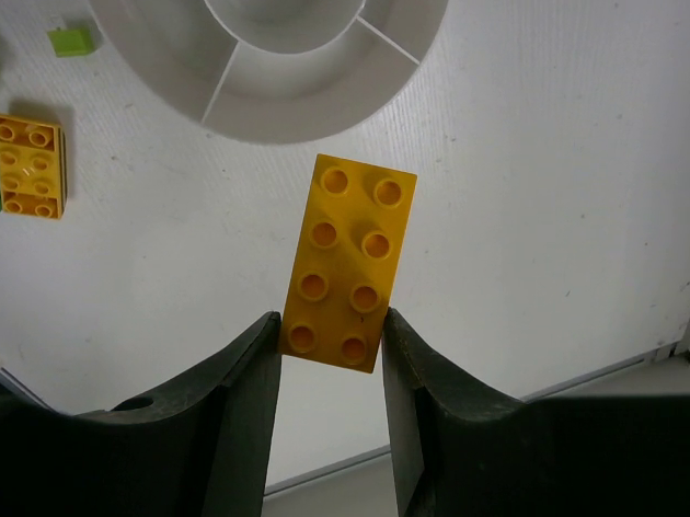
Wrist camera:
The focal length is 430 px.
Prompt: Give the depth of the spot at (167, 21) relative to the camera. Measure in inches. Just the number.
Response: 9.8

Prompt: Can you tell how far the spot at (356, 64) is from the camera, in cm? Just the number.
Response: 25.6

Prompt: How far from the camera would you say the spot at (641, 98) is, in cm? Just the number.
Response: 34.9

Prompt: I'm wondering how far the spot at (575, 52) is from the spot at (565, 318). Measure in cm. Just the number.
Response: 29.8

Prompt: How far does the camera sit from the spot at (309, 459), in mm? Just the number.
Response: 541

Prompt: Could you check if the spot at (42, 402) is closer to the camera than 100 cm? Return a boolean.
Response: True

